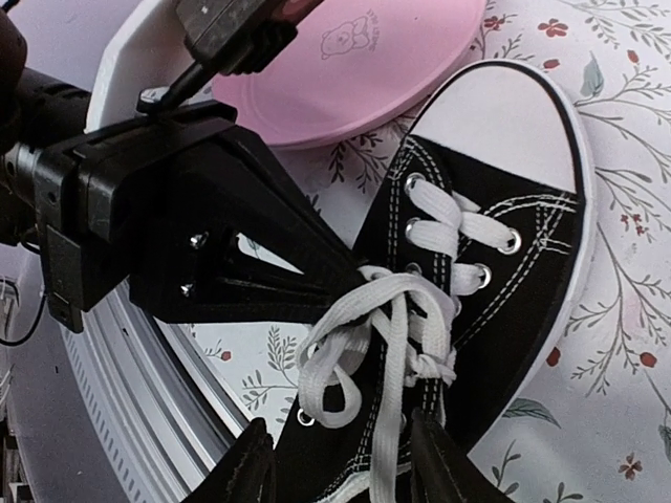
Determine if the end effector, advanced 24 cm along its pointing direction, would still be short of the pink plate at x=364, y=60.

No.

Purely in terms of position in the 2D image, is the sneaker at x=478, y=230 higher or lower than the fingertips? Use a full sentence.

In the 2D image, the sneaker at x=478, y=230 appears higher than the fingertips.

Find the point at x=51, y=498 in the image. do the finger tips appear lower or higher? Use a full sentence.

In the image, the finger tips appear higher than the point at x=51, y=498.

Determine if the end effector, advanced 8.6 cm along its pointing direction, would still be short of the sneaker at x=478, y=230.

No.

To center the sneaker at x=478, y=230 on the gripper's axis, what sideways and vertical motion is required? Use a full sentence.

To line the gripper up with the sneaker at x=478, y=230 in its own frame, it should move 4.7 cm right and 4.4 cm up.

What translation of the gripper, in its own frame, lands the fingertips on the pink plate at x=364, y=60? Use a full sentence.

In the gripper's frame, the offset from the fingertips to the pink plate at x=364, y=60 is 1.6 cm right, 10.8 cm up and 16.8 cm forward.

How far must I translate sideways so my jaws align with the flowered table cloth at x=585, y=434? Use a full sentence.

The off-center distance of the flowered table cloth at x=585, y=434 from the gripper centerline is 9.7 cm right.

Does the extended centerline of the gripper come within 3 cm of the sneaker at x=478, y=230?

No.

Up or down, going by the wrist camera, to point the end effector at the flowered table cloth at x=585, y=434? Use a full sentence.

To line up on the flowered table cloth at x=585, y=434, the camera view shows the gripper should go down.

